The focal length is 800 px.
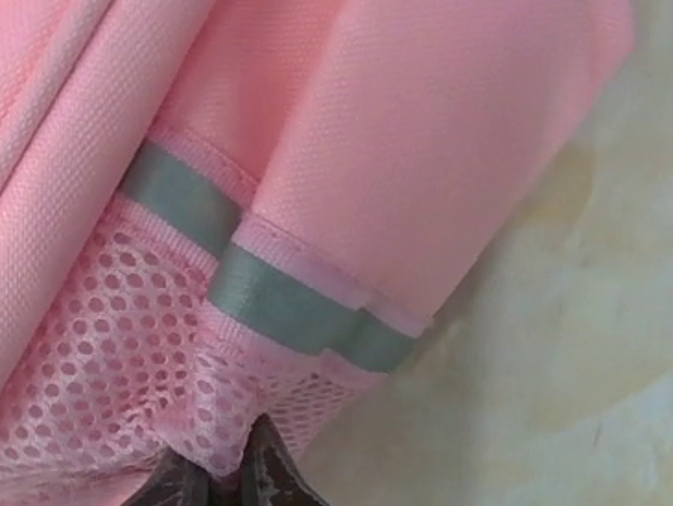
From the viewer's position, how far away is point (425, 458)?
0.17 m

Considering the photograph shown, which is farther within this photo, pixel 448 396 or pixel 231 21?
pixel 448 396

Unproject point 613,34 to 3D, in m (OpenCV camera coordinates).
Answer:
(0.052, -0.041, 0.161)

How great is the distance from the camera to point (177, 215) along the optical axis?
0.12 metres

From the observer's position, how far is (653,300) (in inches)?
6.36

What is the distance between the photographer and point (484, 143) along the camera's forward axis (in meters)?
0.15

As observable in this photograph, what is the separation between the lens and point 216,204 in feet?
0.41

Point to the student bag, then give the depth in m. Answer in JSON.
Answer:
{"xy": [26, 152], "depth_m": 0.109}

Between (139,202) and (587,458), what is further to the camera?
(587,458)

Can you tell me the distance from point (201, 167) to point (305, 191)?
16 mm

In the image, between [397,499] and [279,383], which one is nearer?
[279,383]

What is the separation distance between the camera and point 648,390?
16.1cm

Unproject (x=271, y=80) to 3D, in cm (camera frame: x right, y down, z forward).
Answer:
(-1.0, -2.7, 12.8)

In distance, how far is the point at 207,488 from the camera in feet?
0.35

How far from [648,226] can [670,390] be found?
0.03 m

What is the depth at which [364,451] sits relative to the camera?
17.4cm

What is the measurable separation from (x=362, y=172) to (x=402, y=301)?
0.091 ft
